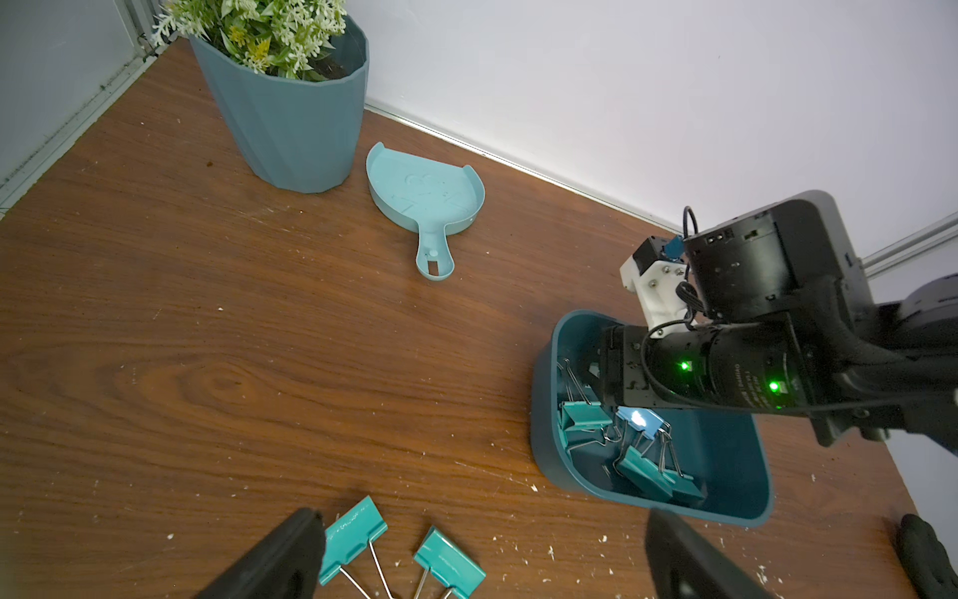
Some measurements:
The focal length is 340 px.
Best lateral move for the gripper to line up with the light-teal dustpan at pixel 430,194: left.
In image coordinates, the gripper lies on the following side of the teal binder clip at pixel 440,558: right.
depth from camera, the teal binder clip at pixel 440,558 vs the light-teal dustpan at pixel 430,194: closer
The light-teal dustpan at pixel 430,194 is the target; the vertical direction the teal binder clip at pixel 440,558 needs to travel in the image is up.
